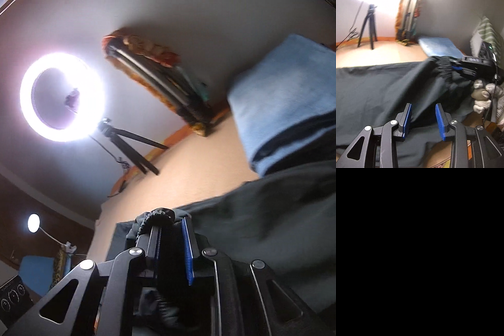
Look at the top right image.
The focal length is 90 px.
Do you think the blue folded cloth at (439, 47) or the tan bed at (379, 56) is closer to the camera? the tan bed
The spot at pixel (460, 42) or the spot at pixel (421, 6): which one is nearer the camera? the spot at pixel (421, 6)
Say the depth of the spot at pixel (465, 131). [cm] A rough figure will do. about 6 cm
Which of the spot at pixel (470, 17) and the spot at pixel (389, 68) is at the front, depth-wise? the spot at pixel (389, 68)
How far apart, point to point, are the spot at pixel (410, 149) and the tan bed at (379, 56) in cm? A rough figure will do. about 31 cm
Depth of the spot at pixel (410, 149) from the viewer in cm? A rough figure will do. about 13 cm
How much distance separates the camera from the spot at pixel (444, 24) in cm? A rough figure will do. about 46 cm
